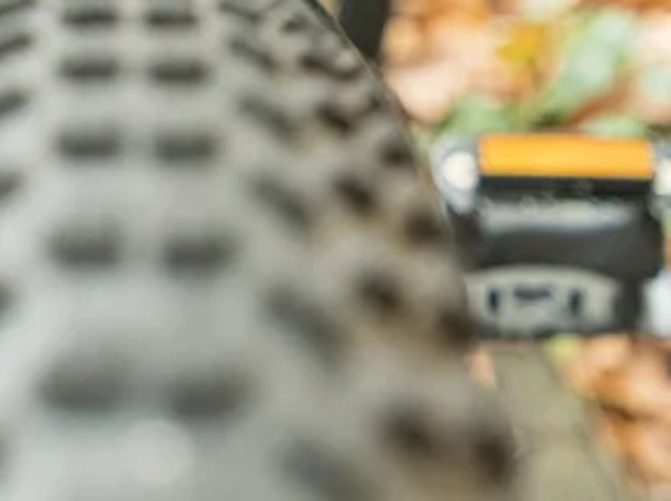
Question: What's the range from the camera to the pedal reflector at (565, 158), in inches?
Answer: 32.0 inches.

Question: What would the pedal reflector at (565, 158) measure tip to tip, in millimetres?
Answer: 57 millimetres.

